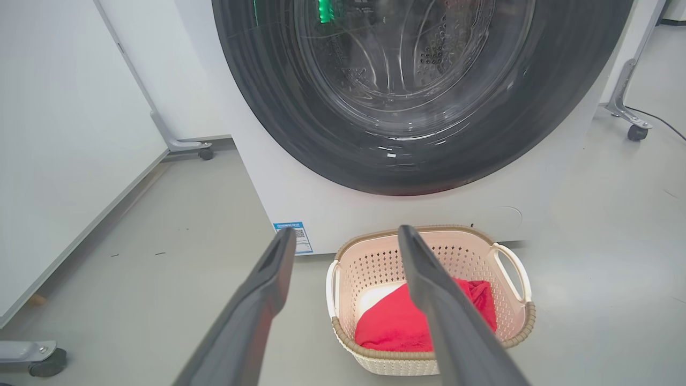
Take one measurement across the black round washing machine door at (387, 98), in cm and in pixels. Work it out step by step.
Real size ≈ 42.6 cm
Opposite edges: (244, 98), (582, 98)
Size in the image = 582 - 244 = 338 px
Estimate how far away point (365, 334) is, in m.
0.39
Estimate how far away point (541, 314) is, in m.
0.45
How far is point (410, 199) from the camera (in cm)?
48.0
